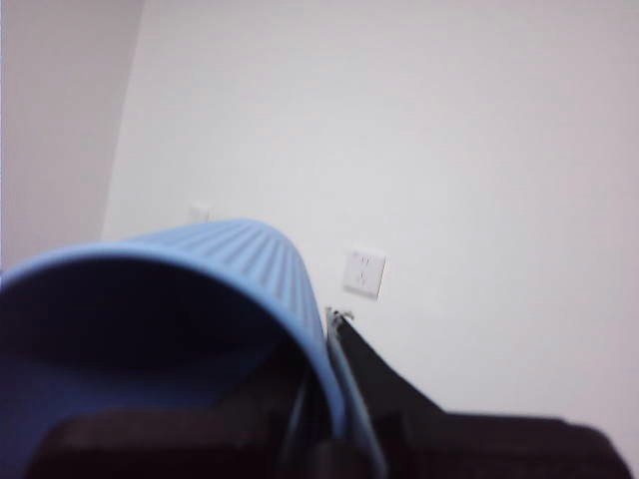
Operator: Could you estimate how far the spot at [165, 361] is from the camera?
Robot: Approx. 16.2 cm.
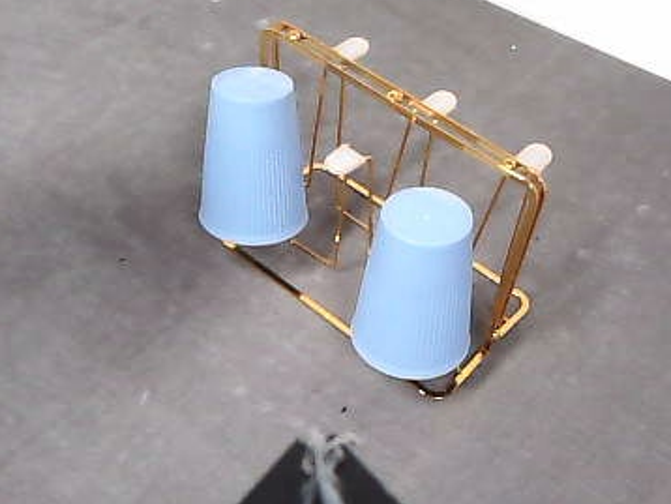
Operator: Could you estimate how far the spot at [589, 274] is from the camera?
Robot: Approx. 68.1 cm.
